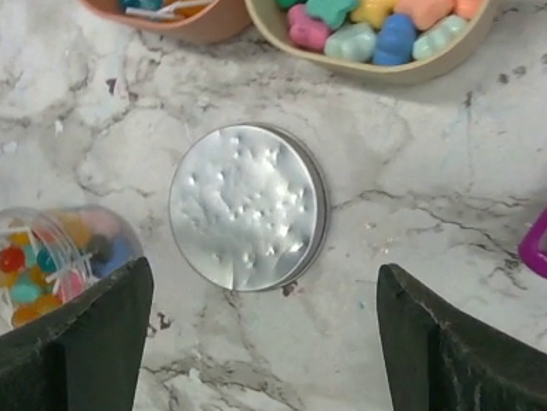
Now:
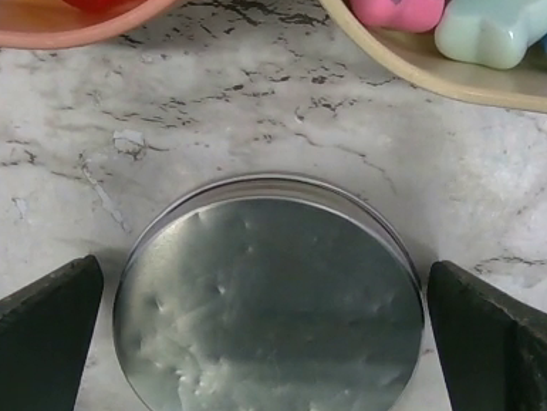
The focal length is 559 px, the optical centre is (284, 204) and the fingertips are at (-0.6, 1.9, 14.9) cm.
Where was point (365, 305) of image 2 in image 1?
[289, 194]
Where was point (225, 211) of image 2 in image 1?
[230, 132]
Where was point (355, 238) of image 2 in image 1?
[287, 154]
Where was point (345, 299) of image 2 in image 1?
[279, 189]
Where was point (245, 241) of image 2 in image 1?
[237, 148]
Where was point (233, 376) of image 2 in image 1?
[221, 229]
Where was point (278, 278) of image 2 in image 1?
[249, 172]
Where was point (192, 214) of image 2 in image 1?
[216, 132]
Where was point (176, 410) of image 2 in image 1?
[190, 247]
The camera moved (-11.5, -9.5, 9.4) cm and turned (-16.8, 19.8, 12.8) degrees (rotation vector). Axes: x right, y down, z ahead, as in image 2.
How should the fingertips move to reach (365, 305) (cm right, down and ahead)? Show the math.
In image 1: (289, 194)
Lens distortion: small
Without the rotation = (289, 194) rotated by (16.8, -19.8, -12.8) degrees = (61, 41)
Disparity in x = 61 - 365 = -304 px
Pixels from centre = 61 - 284 = -223 px
Depth = (focal length * move right - pixels from centre * move ahead) / disparity = (559 * (-11.5) - (-223) * 9.4) / (-304) = (-6428.5 - (-2096.2)) / (-304) = -4332.3 / (-304) = 14.3 cm
Right of the camera = (x - centre x) * depth / focal length = (365 - 284) * 14.3 / 559 = 2.1 cm
Down from the camera = (y - centre y) * depth / focal length = (305 - 204) * 14.3 / 559 = 2.6 cm
From the fingertips = (right, down, depth) - fingertips = (2.1, 2.6, 14.3) - (-0.6, 1.9, 14.9) = (2.7, 0.7, -0.6) cm
Would the fingertips close on that exact spot? maybe
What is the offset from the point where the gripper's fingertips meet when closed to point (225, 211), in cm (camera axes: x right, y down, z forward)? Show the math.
In image 1: (230, 132)
Lens distortion: small
Without the rotation = (230, 132) rotated by (16.8, -19.8, -12.8) degrees = (-35, -24)
Disparity in x = -35 - 225 = -260 px
Pixels from centre = -35 - 284 = -319 px
Depth = (focal length * move right - pixels from centre * move ahead) / disparity = (559 * (-11.5) - (-319) * 9.4) / (-260) = (-6428.5 - (-2998.6)) / (-260) = -3429.9 / (-260) = 13.2 cm
Right of the camera = (x - centre x) * depth / focal length = (225 - 284) * 13.2 / 559 = -1.4 cm
Down from the camera = (y - centre y) * depth / focal length = (211 - 204) * 13.2 / 559 = 0.2 cm
From the fingertips = (right, down, depth) - fingertips = (-1.4, 0.2, 13.2) - (-0.6, 1.9, 14.9) = (-0.8, -1.7, -1.7) cm
Would the fingertips close on that exact spot? no
